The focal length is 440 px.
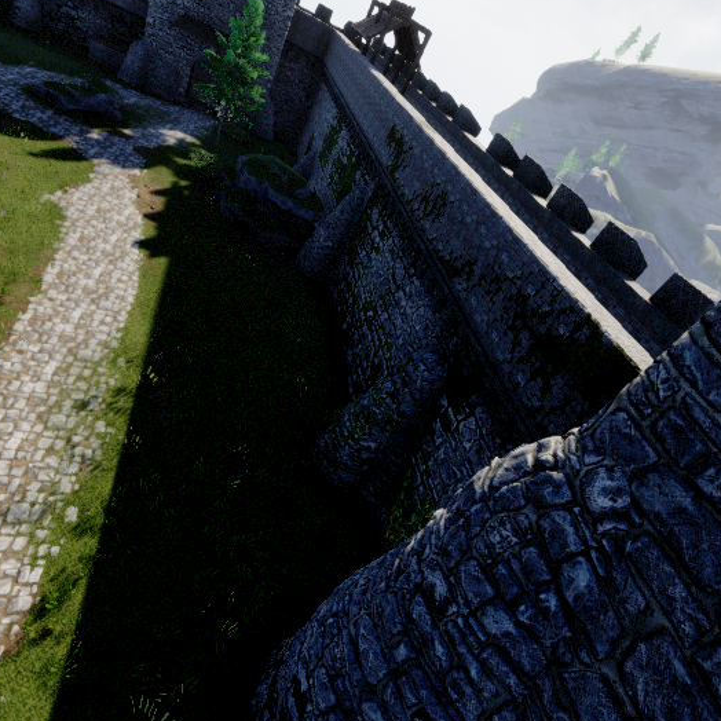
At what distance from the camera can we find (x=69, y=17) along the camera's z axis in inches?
1370

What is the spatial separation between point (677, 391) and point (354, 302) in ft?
57.8

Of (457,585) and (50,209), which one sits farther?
(50,209)

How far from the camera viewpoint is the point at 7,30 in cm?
3203

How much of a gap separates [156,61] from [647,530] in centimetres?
4423

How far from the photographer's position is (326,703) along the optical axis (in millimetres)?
8006

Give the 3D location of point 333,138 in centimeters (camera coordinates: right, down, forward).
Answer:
(-188, -1626, 3115)

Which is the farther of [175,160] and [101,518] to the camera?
[175,160]

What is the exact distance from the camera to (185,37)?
1339 inches

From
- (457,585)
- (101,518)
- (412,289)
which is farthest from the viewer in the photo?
(412,289)

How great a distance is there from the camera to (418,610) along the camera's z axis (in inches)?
260

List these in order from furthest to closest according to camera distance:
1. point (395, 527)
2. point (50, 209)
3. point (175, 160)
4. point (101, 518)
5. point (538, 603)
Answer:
point (175, 160) > point (50, 209) > point (395, 527) > point (101, 518) > point (538, 603)

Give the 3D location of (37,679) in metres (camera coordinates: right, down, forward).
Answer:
(-6.34, 6.24, 9.49)

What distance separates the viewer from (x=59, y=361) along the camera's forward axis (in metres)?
14.7

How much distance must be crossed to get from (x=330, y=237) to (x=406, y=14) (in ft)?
55.5

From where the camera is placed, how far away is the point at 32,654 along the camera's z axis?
9692mm

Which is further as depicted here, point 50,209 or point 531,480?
point 50,209

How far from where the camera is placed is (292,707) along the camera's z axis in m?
8.78

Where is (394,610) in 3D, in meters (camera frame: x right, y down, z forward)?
(0.55, 3.83, 7.08)

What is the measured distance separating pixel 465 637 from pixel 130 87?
42.6 meters

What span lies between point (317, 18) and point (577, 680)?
46.4 m

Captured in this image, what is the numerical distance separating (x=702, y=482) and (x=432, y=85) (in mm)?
29262

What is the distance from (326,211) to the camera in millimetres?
28956
